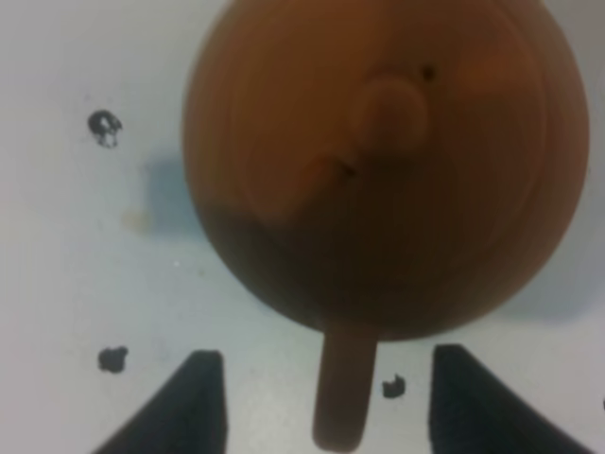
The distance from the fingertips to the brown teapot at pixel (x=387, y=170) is 4.7 centimeters.
